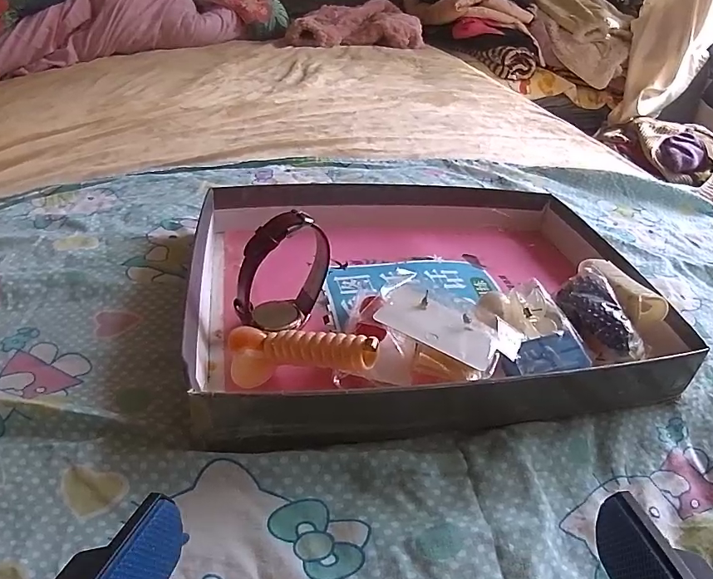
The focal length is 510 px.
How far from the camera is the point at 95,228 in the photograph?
1.259 ft

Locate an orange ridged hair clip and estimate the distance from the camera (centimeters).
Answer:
(307, 349), 24.6 centimeters

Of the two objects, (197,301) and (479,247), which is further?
(479,247)

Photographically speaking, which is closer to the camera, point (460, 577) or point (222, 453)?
point (460, 577)

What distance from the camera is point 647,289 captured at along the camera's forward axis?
321 mm

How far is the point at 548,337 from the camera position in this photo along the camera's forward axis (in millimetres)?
263

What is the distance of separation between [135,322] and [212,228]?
0.362 ft

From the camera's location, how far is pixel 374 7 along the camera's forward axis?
1504mm

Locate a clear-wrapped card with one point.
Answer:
[435,321]

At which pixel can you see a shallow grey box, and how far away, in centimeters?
(435, 403), 22.5 centimeters

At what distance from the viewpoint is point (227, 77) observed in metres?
0.923

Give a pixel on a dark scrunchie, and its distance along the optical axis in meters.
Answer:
[595,317], 0.287 meters

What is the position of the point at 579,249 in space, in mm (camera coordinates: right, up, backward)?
(185, 38, -401)

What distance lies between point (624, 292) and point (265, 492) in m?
0.246

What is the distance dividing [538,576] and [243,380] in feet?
0.556

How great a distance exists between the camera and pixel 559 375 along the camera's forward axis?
23.2 centimetres

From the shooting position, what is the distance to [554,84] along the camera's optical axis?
1.621 meters

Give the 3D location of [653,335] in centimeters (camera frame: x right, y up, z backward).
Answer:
(18.9, -2.4, -28.7)

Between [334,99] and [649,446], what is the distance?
2.343 feet

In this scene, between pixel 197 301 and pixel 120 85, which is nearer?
pixel 197 301

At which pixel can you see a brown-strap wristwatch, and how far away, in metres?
(282,274), 0.347 metres

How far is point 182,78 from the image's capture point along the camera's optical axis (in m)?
0.936
